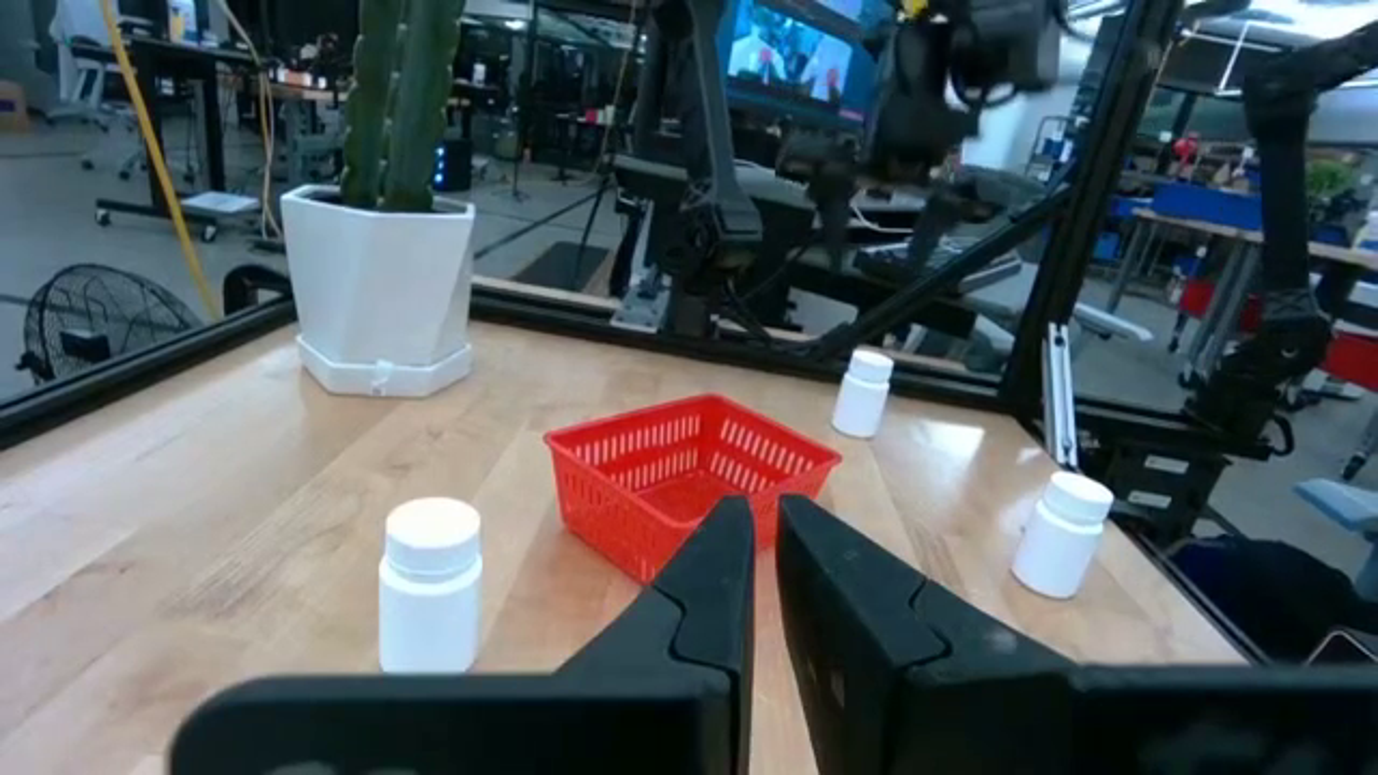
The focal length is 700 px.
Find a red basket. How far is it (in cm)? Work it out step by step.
Position in the image: (653, 461)
Edge pixels: (562, 516), (828, 450)
Size in pixels = sqrt((828 - 562)^2 + (516 - 450)^2) = 274 px
Actual size: about 17.0 cm
Depth = focal length * actual size / size in pixels = 700 * 17.0 / 274 = 43.4 cm
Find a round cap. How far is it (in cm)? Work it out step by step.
Position in the image: (433, 524)
Edge pixels: (386, 536), (479, 536)
Size in pixels = 479 - 386 = 93 px
Actual size: about 3.4 cm
Depth = focal length * actual size / size in pixels = 700 * 3.4 / 93 = 25.6 cm
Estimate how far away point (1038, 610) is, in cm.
41.8
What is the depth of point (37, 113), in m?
4.425
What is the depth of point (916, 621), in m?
0.066
